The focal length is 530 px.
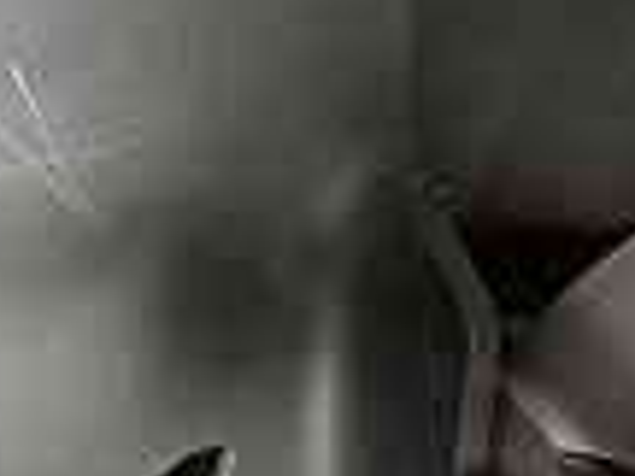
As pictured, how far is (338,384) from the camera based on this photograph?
167 millimetres

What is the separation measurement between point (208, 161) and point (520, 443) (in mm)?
119

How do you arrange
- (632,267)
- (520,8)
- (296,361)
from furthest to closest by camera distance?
(520,8) → (296,361) → (632,267)

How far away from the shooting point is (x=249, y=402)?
164mm

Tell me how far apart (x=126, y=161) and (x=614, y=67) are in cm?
21.2

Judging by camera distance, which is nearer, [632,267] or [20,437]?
[632,267]

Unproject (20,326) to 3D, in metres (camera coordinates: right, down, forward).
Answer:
(-0.081, 0.024, 0.141)

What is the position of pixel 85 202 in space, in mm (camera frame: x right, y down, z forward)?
(-64, -10, 143)

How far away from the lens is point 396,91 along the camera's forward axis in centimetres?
17.0

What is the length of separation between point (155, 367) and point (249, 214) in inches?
2.11

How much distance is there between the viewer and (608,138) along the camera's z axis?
0.239 meters

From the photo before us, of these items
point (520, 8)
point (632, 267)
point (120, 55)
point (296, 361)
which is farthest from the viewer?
point (520, 8)

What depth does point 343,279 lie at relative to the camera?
16.4 cm

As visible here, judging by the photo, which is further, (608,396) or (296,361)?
(296,361)

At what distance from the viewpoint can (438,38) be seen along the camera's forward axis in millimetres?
207

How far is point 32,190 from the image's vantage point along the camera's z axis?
0.139 metres

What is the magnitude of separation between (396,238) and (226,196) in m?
0.052

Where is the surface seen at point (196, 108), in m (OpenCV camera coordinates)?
(-0.034, -0.037, 0.151)

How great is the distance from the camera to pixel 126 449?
15.3cm

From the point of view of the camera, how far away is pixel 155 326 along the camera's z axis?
0.153 metres

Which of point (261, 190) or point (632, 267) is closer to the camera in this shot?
point (632, 267)

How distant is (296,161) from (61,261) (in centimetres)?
7.3

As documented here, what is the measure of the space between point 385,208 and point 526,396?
0.217 feet
